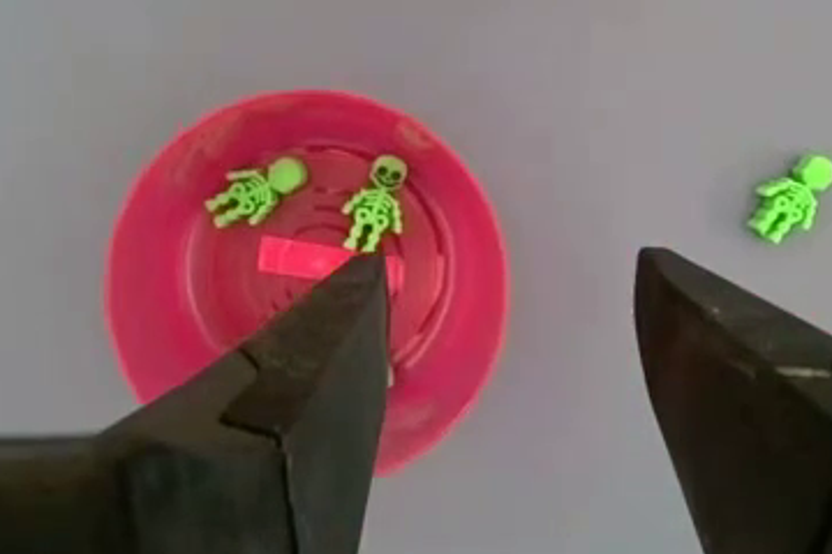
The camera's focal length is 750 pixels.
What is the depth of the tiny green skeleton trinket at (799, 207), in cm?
26.2
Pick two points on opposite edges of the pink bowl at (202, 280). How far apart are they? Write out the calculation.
Real span ≈ 11.8 cm
Edge pixels: (123, 209), (503, 325)
Apparent span = √((503 - 123)² + (325 - 209)²) = 397 px
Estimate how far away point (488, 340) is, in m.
0.23
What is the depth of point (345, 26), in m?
0.26
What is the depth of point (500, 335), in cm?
22.3
